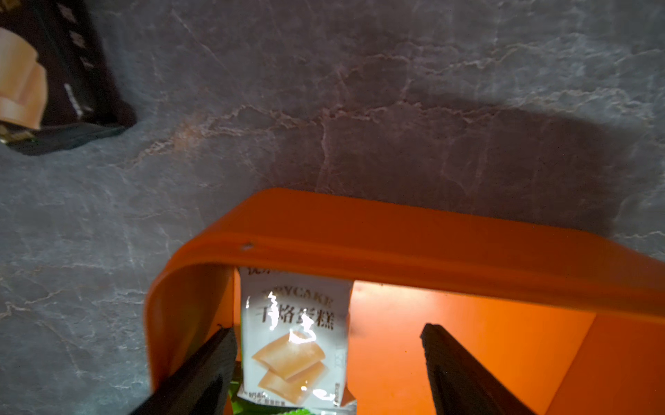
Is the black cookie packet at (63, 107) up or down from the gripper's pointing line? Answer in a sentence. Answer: To aim directly at the black cookie packet at (63, 107), the end effector must shift, in its own frame, up.
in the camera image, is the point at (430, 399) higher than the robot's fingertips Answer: No.
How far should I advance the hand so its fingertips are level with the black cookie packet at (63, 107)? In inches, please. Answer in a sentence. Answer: Measured along the approach axis, the fingertips are short of the black cookie packet at (63, 107) by 1.4in.
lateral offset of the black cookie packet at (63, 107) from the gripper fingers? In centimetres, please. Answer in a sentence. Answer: Taken left-right from the claw, the black cookie packet at (63, 107) is located 10.4cm left.
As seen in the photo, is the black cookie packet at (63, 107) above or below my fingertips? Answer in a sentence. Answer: In the photo, the black cookie packet at (63, 107) is above the fingertips.
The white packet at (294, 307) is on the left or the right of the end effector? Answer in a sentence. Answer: To bring the tool in line with the white packet at (294, 307), nudge it left.
